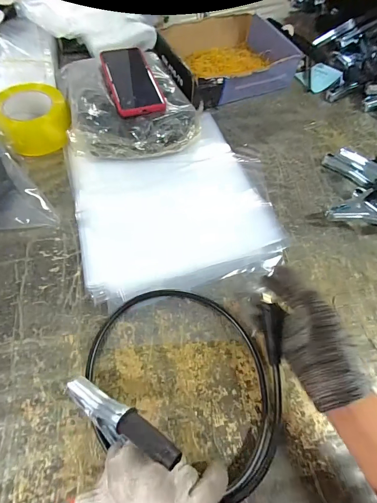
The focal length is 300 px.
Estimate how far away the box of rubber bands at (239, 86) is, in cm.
64.1
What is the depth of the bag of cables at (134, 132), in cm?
54.6
